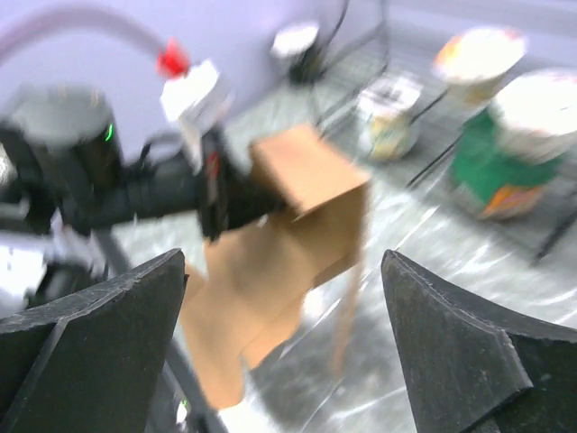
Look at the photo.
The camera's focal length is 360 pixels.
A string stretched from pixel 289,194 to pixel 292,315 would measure 12 cm.
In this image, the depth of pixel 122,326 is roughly 10 cm.
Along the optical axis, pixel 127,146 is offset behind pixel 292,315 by 41 cm.
